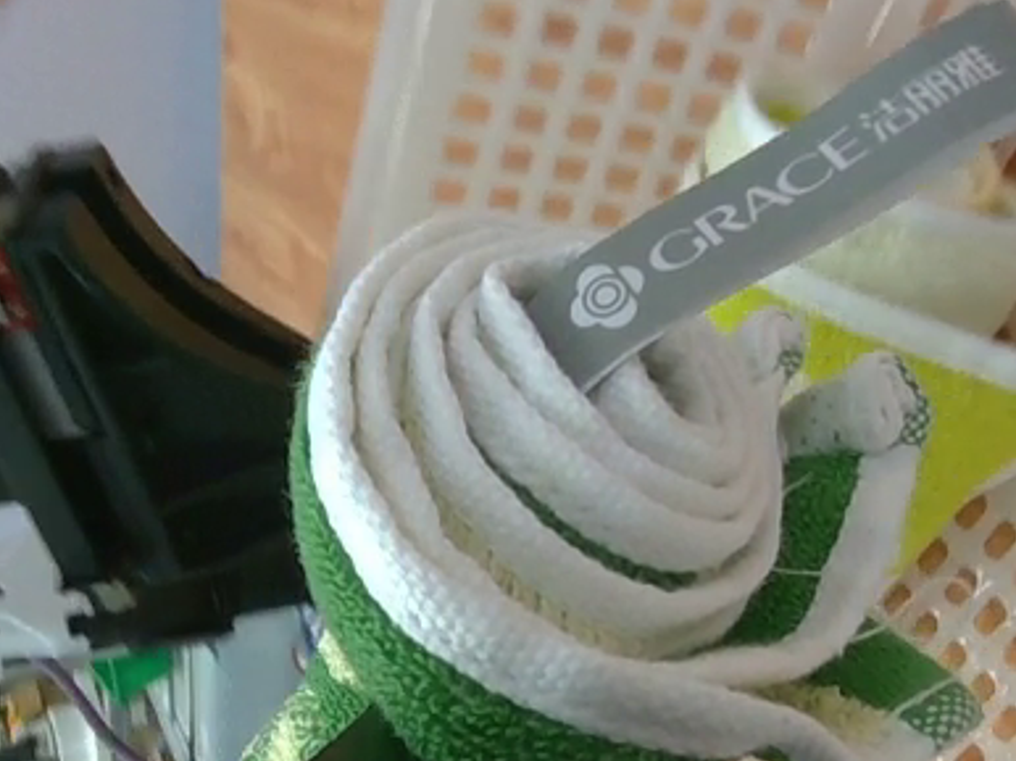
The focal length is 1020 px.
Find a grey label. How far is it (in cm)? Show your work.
Pixel: (977, 75)
Opposite edges: (769, 145), (830, 241)
Apparent size = √((830 − 769)² + (241 − 145)²) = 114 px
Physical size ≈ 1.2 cm
Depth = focal length × physical size / apparent size = 1020 × 1.2 / 114 = 10.7 cm
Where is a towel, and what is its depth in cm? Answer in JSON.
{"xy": [593, 599], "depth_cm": 8.7}
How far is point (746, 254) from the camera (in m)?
0.10
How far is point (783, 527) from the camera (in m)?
0.11
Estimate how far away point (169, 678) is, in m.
1.15
